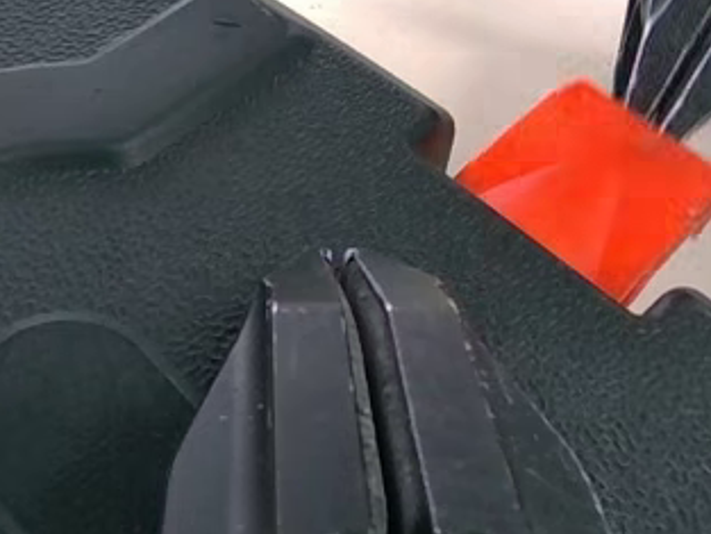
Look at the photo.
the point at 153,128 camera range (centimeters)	11
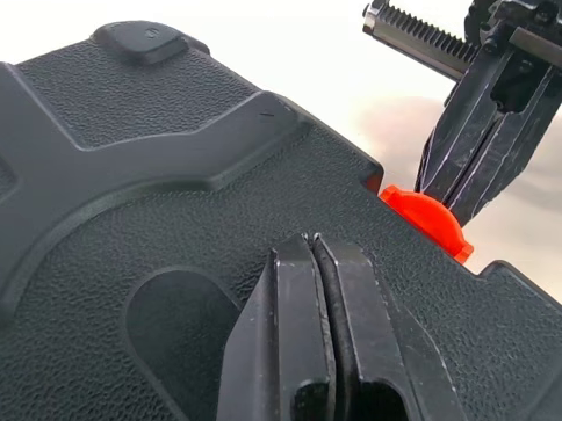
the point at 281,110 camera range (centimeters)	13
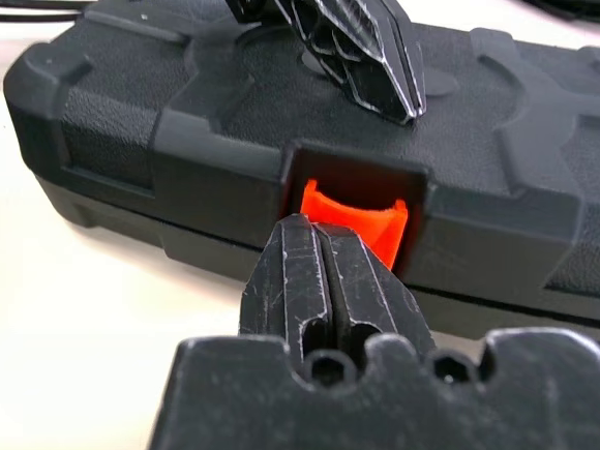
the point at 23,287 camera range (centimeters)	14
